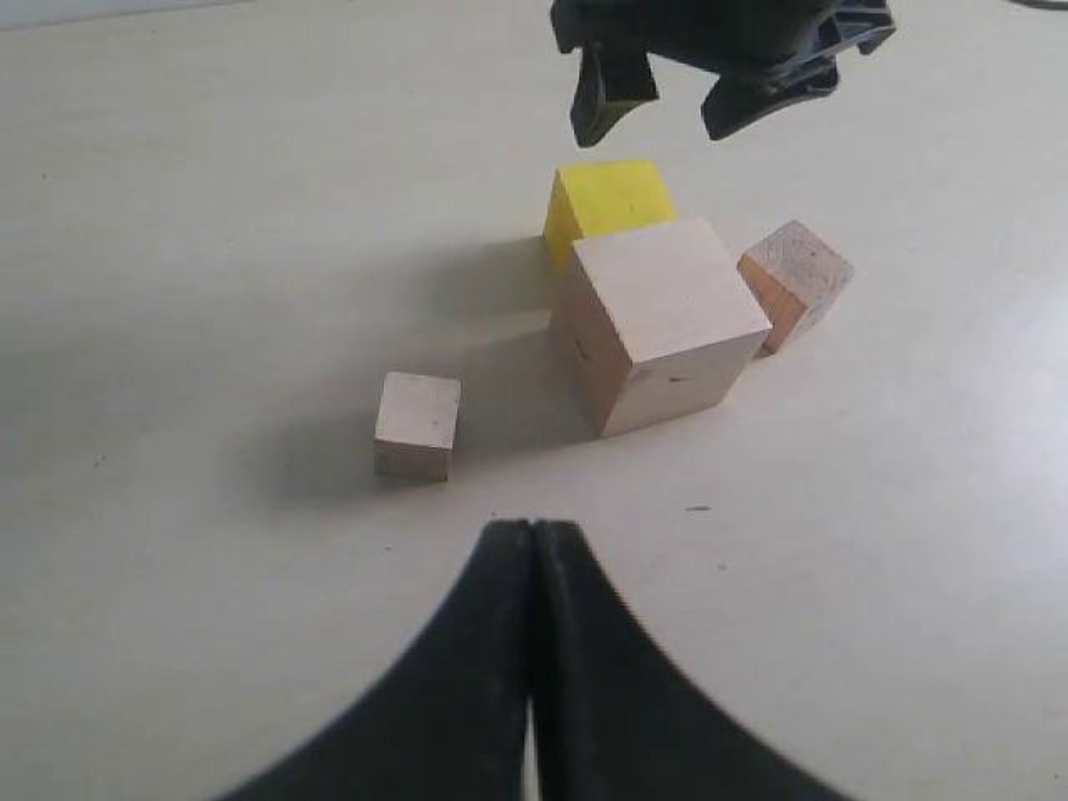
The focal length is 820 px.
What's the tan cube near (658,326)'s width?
Around 113 millimetres.
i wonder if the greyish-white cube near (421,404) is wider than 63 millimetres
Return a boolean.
False
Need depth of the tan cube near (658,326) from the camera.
Around 403 millimetres.
